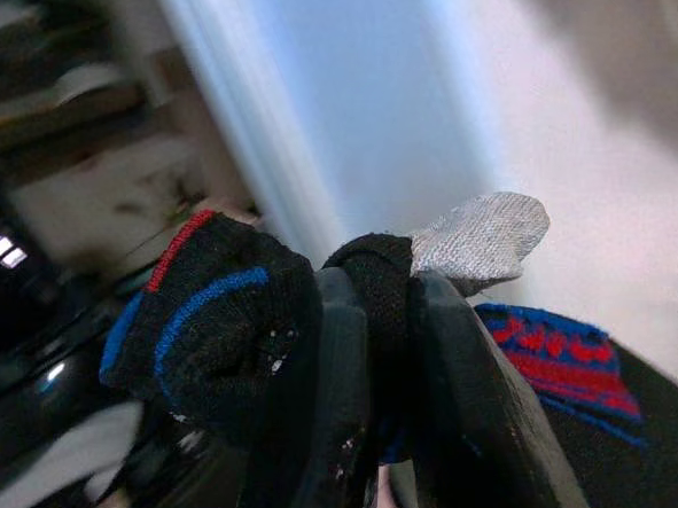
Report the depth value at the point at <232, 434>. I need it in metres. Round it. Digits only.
0.09

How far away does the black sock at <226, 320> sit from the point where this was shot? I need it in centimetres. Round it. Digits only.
9

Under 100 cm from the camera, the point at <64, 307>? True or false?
True

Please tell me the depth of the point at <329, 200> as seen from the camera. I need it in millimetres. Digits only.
306

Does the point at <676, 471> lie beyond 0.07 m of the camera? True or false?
True

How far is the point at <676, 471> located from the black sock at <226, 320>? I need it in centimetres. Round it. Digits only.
10

